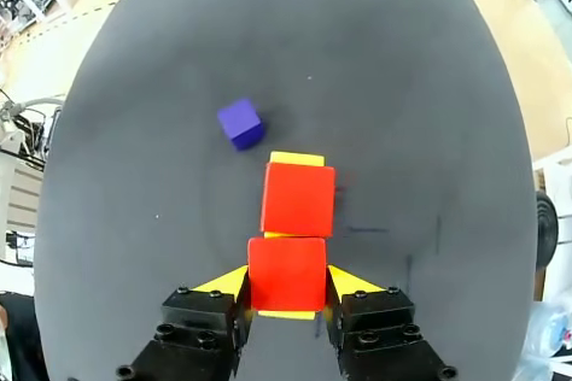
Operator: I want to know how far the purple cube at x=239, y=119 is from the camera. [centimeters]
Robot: 21.1
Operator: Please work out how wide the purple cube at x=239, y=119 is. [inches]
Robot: 1.2
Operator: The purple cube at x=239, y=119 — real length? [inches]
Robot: 1.7
